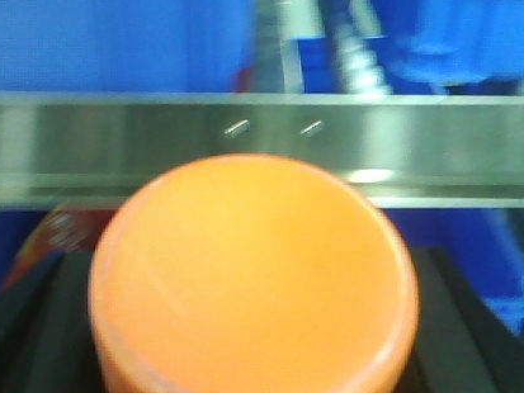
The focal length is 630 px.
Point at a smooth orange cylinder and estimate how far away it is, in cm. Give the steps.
Location: (253, 293)
Edge pixels: (89, 298), (418, 298)
Span in the image = 418 - 89 = 329 px
Real span ≈ 4.7 cm
Depth = focal length · real span / span in the image = 630 · 4.7 / 329 = 9.0 cm
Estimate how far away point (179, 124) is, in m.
0.453
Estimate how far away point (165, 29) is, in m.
0.441
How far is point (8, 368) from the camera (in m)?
0.111
